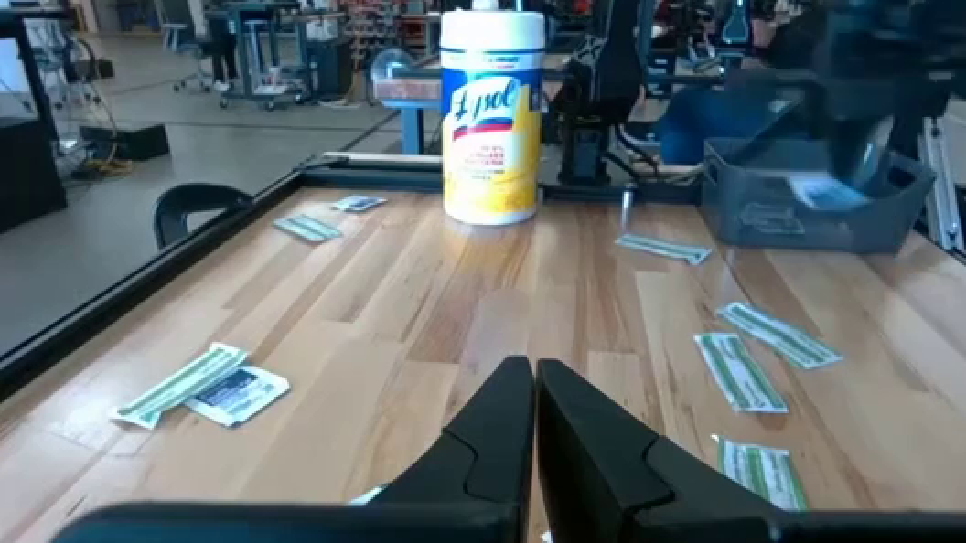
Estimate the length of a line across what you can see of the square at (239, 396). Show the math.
Physical size ≈ 4.9 cm
Edges: (205, 418), (273, 375)
Apparent size = √((273 − 205)² + (418 − 375)²) = 80 px
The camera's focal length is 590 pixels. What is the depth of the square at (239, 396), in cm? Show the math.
Distance = focal length × physical size ÷ apparent size = 590 × 4.9 ÷ 80 = 36.1 cm
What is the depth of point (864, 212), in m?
0.56
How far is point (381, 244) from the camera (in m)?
0.60
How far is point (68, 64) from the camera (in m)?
3.59
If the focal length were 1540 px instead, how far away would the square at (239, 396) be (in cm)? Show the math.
Distance = focal length × physical size ÷ apparent size = 1540 × 4.9 ÷ 80 = 94.3 cm
